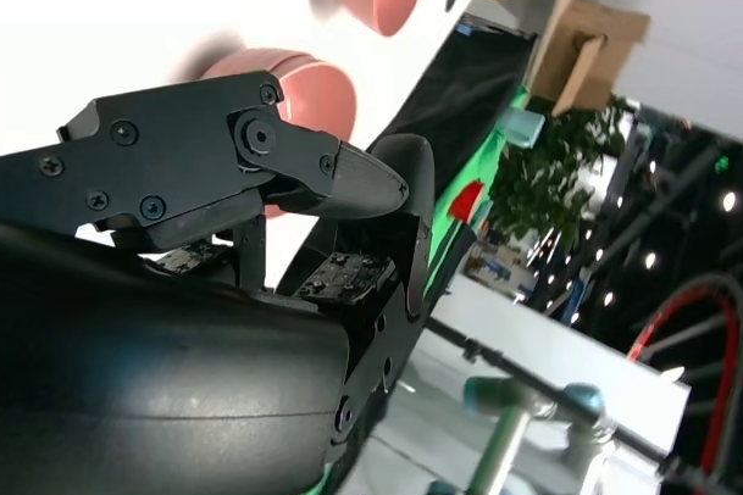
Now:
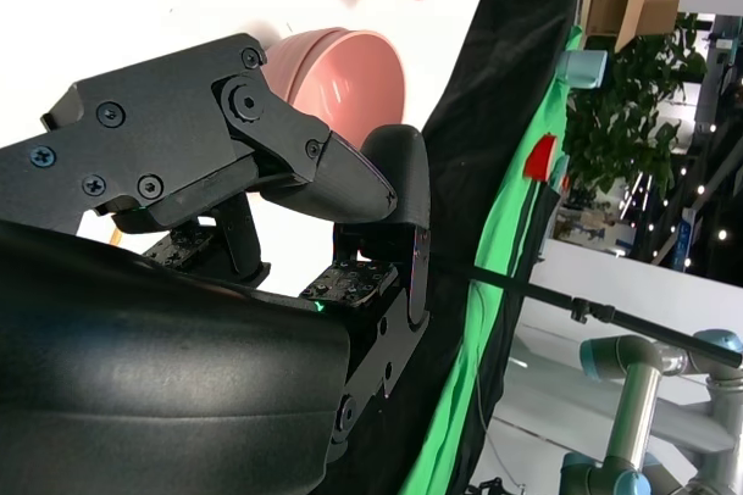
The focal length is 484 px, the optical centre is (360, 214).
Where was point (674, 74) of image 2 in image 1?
[597, 146]
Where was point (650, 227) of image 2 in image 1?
[550, 279]
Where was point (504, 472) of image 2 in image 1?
[370, 490]
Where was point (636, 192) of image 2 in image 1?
[544, 244]
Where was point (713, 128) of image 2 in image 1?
[620, 201]
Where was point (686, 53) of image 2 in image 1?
[611, 129]
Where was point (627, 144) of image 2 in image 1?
[546, 200]
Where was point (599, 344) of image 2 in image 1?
[483, 382]
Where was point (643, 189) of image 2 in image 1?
[551, 243]
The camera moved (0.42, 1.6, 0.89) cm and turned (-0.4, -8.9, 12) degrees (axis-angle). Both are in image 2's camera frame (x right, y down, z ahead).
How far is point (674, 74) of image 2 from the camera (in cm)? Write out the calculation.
Match in image 1: (597, 146)
Lens distortion: small
With the camera's turn undone = (597, 146) rotated by (0.4, 8.9, -12) degrees = (676, 75)
Shift in x = 676 − 674 = 2 px, too small to triangulate
Estimated depth ≈ 348.7 cm
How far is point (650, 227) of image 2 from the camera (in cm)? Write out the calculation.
Match in image 1: (550, 279)
Lens distortion: small
With the camera's turn undone = (550, 279) rotated by (0.4, 8.9, -12) degrees = (653, 228)
Shift in x = 653 − 650 = 3 px, too small to triangulate
Estimated depth ≈ 442.5 cm
